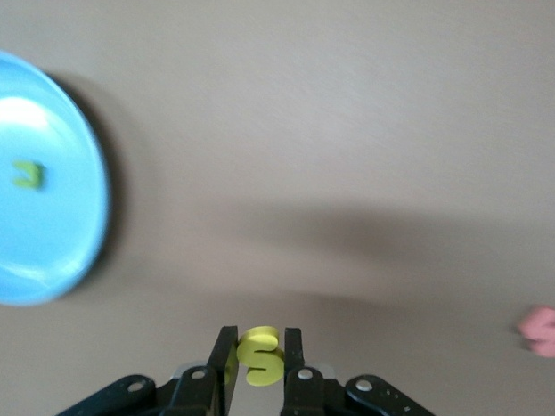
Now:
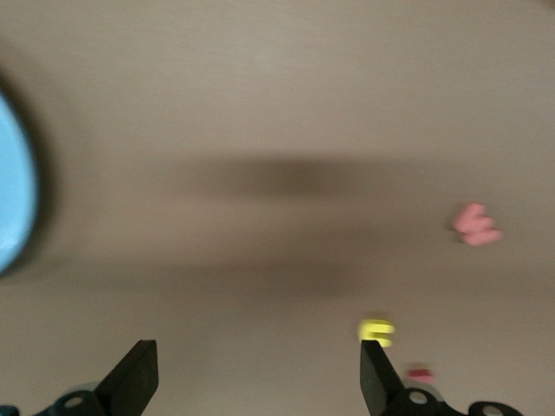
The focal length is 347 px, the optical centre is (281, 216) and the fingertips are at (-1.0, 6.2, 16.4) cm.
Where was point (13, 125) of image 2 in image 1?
[96, 147]
